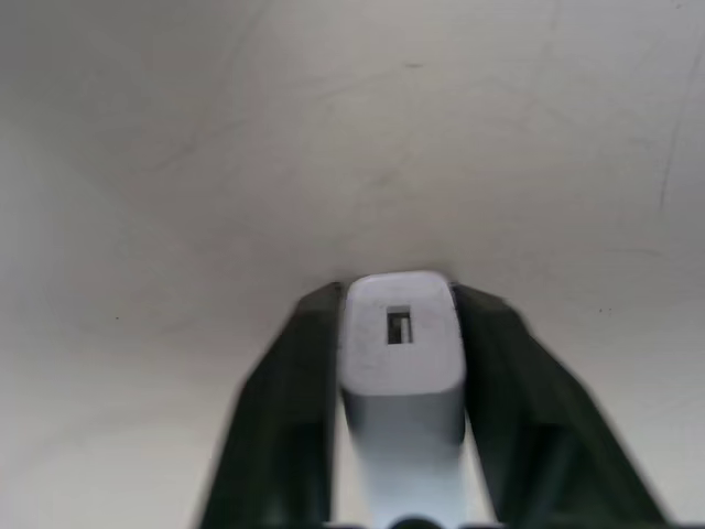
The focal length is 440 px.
I want to know how far the spot at (x=288, y=151) is from the camera. (in centimeters)
Roughly 9.1 cm.

please estimate depth for the spot at (x=424, y=360)
(in centimeters)
About 8.0 cm from the camera.

What is the depth value of the spot at (x=480, y=328), in centimeters?
Its depth is about 7.9 cm.

I'd like the distance from the camera to the white charger located at (x=400, y=342). (in centimeters)
Roughly 8.6 cm from the viewpoint.

